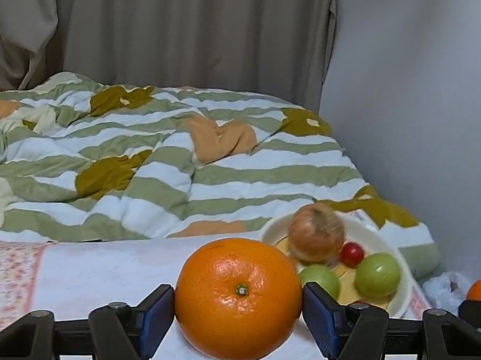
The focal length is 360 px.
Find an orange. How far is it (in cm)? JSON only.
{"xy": [238, 298], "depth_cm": 13.4}
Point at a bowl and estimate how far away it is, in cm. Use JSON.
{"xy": [275, 230], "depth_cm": 45.1}
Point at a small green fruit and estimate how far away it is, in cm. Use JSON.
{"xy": [317, 273], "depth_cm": 36.9}
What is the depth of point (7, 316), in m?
0.312
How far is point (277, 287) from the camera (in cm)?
13.8
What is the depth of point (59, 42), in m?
1.146
